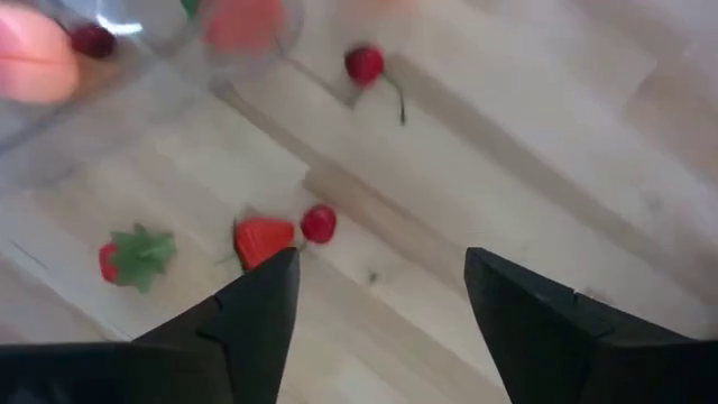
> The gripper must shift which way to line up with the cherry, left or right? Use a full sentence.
The cherry lies to the gripper's left.
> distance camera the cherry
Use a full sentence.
From the lens, the cherry is about 22.0 cm away.
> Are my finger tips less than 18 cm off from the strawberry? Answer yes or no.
Yes.
